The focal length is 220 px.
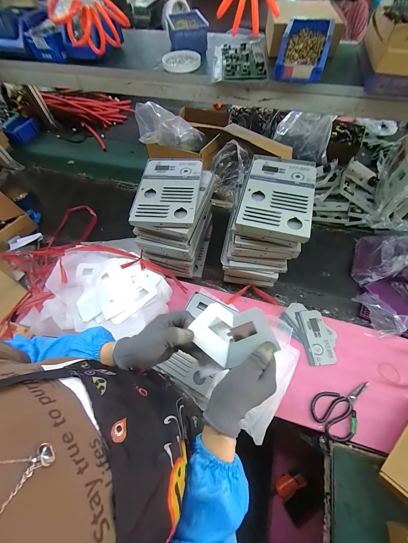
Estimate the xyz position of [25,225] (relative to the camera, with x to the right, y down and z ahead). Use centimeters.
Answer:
(-69.6, -18.0, 84.0)

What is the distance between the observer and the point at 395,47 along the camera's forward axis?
0.408 metres

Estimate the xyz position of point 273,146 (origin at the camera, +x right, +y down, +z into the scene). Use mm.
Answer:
(226, -409, 703)

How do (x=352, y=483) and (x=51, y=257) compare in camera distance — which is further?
(x=51, y=257)

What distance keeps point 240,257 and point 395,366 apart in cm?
49.1

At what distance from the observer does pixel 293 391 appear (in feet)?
1.780

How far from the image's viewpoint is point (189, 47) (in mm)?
663

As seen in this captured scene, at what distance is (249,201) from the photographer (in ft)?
1.585

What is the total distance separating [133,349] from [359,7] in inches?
73.57

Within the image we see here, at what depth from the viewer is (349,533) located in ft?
1.423

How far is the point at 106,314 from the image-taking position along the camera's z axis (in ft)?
1.964

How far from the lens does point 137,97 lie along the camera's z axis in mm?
700

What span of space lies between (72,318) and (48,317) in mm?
71

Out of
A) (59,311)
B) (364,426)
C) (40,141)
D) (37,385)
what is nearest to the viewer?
(37,385)

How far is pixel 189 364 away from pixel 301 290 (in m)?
0.413

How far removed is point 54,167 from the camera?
3.882ft

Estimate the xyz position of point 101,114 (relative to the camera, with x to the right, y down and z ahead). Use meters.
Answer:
(-0.640, -0.986, 1.350)

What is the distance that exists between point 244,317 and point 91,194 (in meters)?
0.956

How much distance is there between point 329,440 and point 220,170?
0.857 metres

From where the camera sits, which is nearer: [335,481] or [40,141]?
[335,481]

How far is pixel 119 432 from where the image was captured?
8.56 inches

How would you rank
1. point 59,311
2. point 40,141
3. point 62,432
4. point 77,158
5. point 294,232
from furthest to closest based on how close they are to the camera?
point 40,141 → point 77,158 → point 59,311 → point 294,232 → point 62,432

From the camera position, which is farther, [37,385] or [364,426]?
[364,426]
